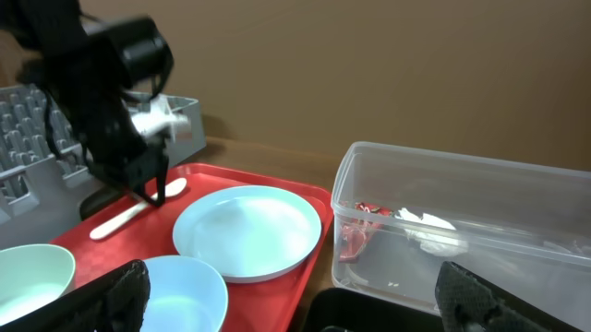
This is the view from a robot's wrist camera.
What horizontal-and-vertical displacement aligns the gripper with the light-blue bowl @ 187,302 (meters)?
Left by 0.101 m, down by 0.167 m.

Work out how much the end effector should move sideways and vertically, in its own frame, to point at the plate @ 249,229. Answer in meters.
Left by 0.059 m, down by 0.172 m.

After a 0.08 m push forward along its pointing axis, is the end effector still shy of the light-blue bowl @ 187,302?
Yes.

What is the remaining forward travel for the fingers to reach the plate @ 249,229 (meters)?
Around 0.255 m.

